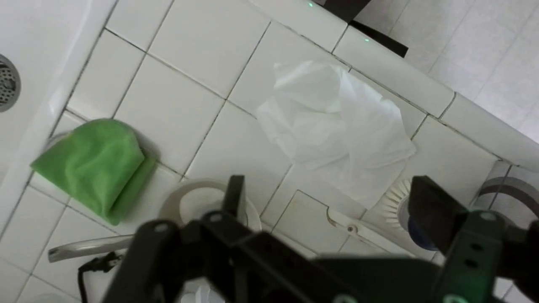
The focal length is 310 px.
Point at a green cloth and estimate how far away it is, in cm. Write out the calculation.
Location: (97, 164)
Edge pixels: (65, 136), (142, 190)
Span in pixels = √((142 − 65)² + (190 − 136)²) = 94 px
Actual span ≈ 11.5 cm
Depth = focal length × actual span / span in pixels = 310 × 11.5 / 94 = 37.9 cm
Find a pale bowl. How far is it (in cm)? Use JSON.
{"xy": [254, 214], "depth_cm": 39.8}
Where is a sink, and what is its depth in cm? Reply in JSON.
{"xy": [50, 84], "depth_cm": 38.1}
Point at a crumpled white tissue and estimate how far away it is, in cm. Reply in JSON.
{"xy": [336, 126], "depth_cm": 33.7}
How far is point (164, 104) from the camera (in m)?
0.384
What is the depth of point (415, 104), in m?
0.382
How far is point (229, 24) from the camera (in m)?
0.369
